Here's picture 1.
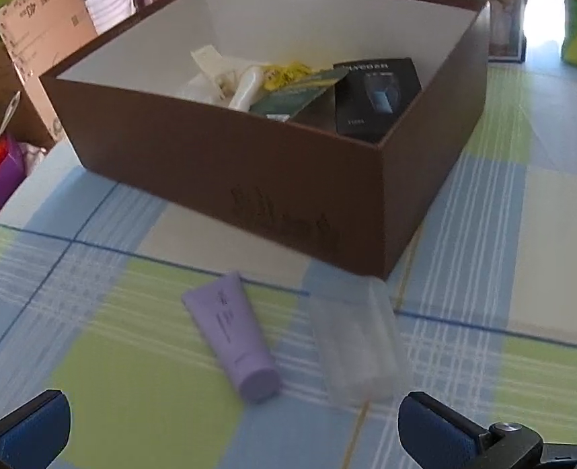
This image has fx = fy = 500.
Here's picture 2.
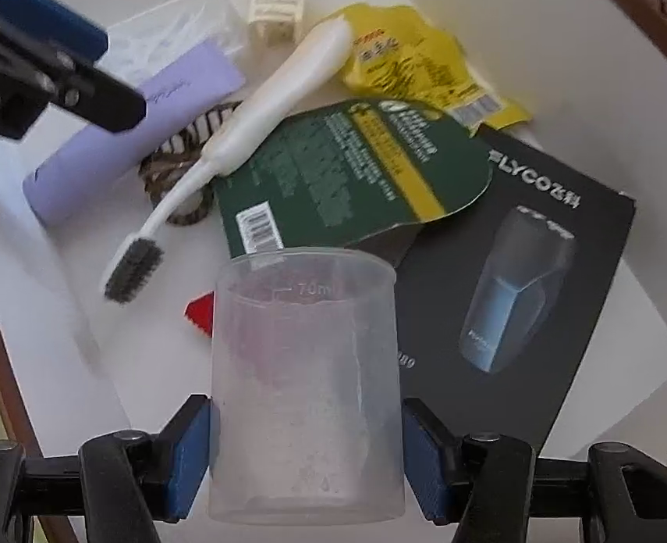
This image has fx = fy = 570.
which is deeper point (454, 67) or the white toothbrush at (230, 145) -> point (454, 67)
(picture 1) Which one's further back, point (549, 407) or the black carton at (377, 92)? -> the black carton at (377, 92)
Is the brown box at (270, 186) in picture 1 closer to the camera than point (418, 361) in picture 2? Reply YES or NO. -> NO
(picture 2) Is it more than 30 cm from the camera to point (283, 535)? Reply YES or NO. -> NO
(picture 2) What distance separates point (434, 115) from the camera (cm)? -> 25.1 cm
